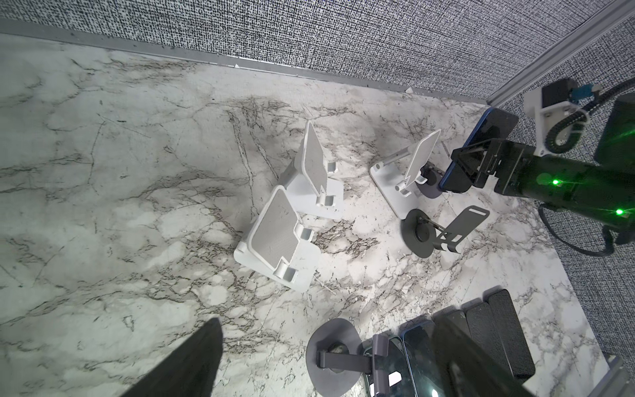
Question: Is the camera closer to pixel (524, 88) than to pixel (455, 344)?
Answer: No.

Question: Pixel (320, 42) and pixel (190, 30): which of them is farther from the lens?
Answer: Pixel (320, 42).

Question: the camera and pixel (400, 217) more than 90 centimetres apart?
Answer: No.

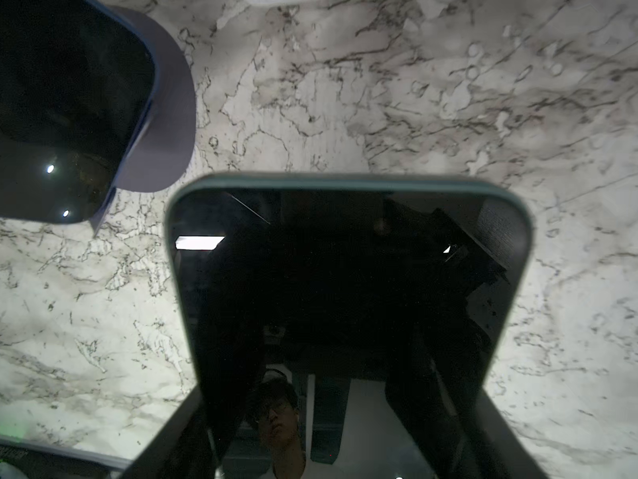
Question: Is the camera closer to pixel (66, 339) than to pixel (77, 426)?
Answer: Yes.

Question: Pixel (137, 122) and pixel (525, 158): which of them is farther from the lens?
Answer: Pixel (525, 158).

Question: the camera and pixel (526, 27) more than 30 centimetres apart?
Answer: No.

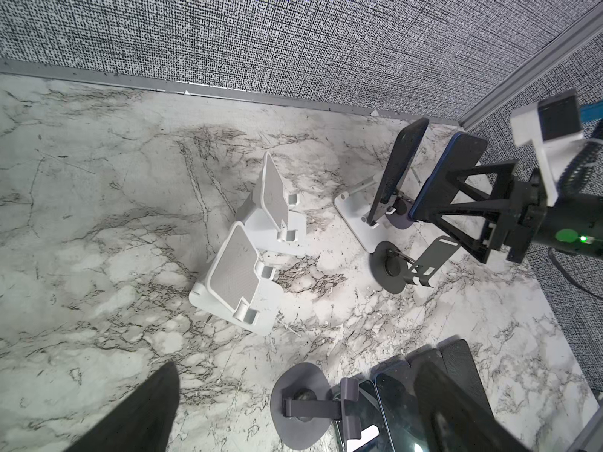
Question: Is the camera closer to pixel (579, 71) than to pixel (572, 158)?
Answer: No.

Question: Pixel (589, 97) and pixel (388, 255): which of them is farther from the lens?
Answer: Pixel (589, 97).

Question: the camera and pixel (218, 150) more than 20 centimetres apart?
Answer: Yes.

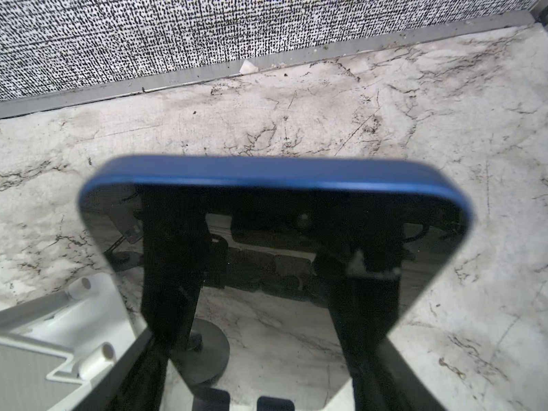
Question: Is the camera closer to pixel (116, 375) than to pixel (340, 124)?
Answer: Yes.

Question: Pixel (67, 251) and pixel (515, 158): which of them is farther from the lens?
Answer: Pixel (515, 158).

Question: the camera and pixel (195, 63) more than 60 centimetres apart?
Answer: No.

